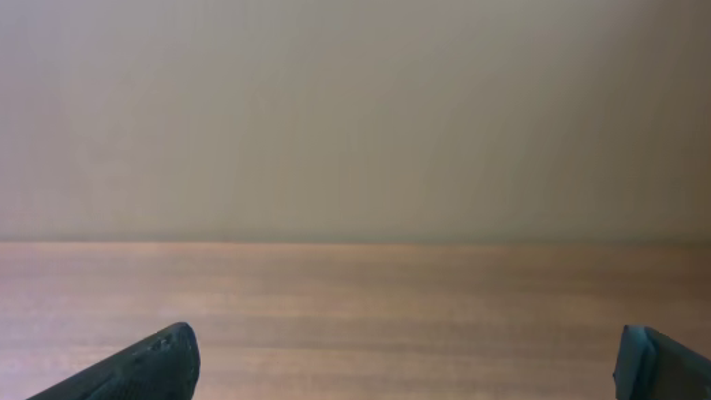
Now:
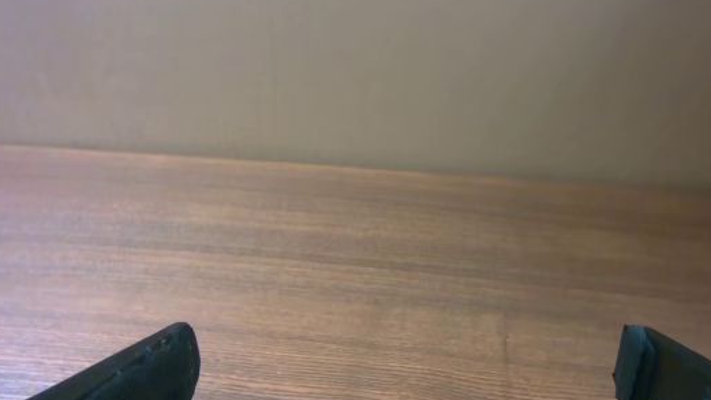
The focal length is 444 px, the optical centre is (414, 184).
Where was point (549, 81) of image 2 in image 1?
[522, 152]
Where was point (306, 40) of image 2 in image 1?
[291, 127]
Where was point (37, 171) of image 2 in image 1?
[25, 268]
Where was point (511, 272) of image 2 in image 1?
[499, 346]
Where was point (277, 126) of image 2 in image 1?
[265, 208]
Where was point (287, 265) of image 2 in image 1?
[279, 355]
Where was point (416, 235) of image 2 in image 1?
[405, 313]
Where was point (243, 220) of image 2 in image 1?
[234, 308]
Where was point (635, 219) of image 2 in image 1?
[615, 280]
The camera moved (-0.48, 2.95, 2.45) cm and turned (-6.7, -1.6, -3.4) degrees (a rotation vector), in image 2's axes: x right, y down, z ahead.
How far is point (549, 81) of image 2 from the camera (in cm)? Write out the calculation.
In image 1: (522, 152)
Lens distortion: small
Corrected for the turn = (522, 152) rotated by (6.7, 1.6, 3.4) degrees = (540, 106)
Disparity in y = 106 - 81 = 25 px
Pixels from centre = 106 - 184 = -78 px
Depth = (focal length * move down - pixels from centre * move ahead) / disparity = (444 * 2.95 - (-78) * 2.45) / 25 = (1309.8 - (-191.1)) / 25 = 1500.9 / 25 = 60.0 cm
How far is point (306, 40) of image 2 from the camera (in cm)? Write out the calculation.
In image 1: (291, 127)
Lens distortion: small
Corrected for the turn = (291, 127) rotated by (6.7, 1.6, 3.4) degrees = (307, 67)
Disparity in y = 67 - 40 = 27 px
Pixels from centre = 67 - 184 = -117 px
Depth = (focal length * move down - pixels from centre * move ahead) / disparity = (444 * 2.95 - (-117) * 2.45) / 27 = (1309.8 - (-286.65)) / 27 = 1596.45 / 27 = 59.1 cm
